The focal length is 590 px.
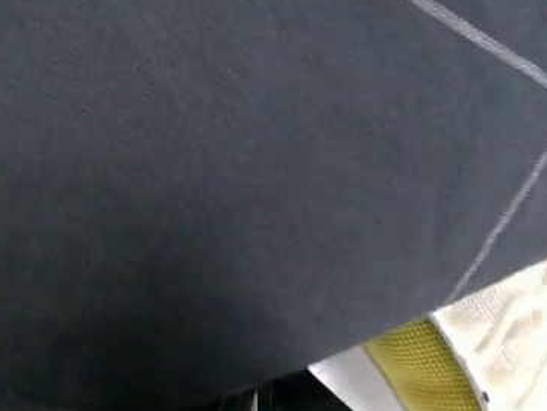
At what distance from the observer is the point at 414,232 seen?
3.83 inches

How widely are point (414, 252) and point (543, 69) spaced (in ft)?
0.120

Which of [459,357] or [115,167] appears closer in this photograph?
[115,167]

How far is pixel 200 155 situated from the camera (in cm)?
8.8

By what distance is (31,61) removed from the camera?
0.082 metres

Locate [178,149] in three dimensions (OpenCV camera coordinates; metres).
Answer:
(-0.014, -0.008, 0.087)

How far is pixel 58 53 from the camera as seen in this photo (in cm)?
8.2

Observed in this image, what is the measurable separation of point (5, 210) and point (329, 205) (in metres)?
0.047

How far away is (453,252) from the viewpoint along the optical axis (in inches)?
3.92

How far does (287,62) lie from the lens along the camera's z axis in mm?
89

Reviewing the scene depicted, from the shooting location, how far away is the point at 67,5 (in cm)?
8.2

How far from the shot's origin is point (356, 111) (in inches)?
3.62

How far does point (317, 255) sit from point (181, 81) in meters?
0.033

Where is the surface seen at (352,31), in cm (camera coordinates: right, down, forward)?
(1.2, -2.5, 9.0)

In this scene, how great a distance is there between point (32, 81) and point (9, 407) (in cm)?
4.9

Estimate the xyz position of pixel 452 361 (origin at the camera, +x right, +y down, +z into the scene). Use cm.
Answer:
(4.2, 3.6, 13.4)

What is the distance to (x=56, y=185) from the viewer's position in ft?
0.279

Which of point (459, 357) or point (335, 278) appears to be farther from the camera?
point (459, 357)
